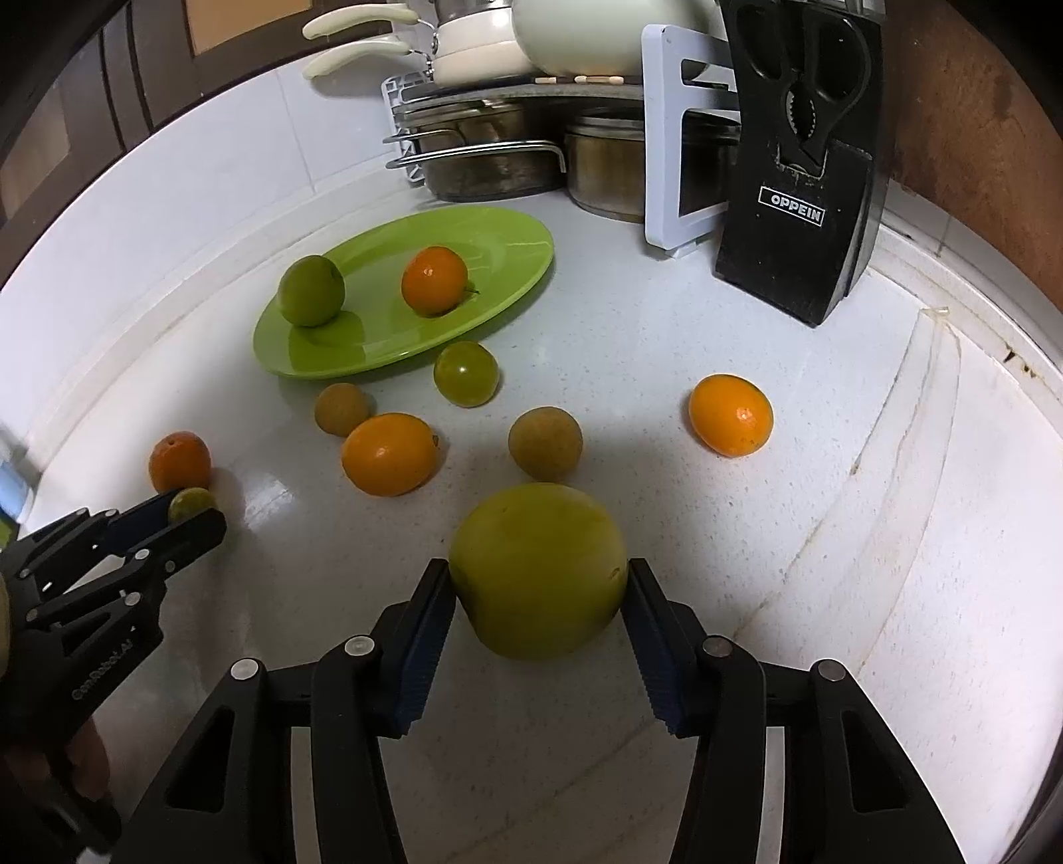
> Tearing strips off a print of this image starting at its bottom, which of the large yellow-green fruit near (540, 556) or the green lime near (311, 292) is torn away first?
the large yellow-green fruit
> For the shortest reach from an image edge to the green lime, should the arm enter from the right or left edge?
left
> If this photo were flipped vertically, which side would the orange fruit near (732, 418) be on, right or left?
right
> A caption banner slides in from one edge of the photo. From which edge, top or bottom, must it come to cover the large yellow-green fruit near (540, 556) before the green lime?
bottom
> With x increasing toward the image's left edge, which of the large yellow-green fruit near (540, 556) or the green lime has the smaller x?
the large yellow-green fruit
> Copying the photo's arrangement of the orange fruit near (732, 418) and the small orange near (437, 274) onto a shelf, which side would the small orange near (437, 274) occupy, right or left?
left
